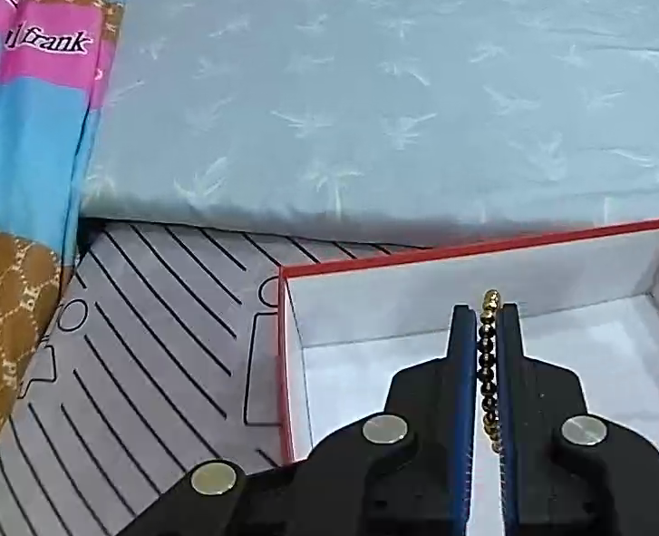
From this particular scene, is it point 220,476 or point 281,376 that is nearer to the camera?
point 220,476

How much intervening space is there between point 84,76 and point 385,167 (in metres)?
0.276

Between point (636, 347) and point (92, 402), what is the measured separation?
0.318 metres

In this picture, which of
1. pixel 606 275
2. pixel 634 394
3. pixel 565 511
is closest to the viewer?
pixel 565 511

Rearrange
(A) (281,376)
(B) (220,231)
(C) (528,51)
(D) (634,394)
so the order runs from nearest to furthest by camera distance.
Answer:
(A) (281,376) < (D) (634,394) < (B) (220,231) < (C) (528,51)

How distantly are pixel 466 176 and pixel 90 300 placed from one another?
0.875 feet

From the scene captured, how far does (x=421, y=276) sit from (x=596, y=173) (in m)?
0.169

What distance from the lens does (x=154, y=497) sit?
0.847ft

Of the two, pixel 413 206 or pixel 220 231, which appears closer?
pixel 413 206

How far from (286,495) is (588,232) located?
251 mm

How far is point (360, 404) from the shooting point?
289mm

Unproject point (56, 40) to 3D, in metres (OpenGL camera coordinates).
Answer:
(-0.268, 0.190, -0.446)

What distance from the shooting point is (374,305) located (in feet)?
0.971

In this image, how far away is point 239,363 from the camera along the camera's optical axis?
31.2cm

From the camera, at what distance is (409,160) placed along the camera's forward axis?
373 mm

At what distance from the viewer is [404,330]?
31.3 cm

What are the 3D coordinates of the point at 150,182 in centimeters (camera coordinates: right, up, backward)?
(-12.6, 5.4, -37.2)

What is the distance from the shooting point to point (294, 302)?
290 mm

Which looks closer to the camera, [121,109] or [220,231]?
[220,231]

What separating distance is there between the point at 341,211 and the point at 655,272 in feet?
0.660

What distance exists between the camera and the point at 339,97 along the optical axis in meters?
0.433

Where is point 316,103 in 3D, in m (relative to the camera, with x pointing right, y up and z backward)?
(-0.013, 0.127, -0.426)

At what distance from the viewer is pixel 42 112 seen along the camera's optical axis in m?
0.393
